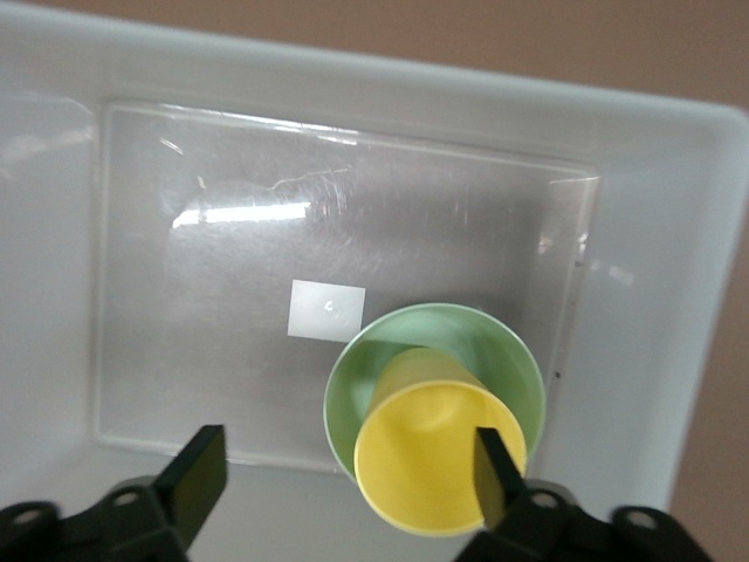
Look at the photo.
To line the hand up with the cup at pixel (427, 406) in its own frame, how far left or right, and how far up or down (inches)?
right: 1.6, down: 0.9
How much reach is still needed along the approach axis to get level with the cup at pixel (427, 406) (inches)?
4.5
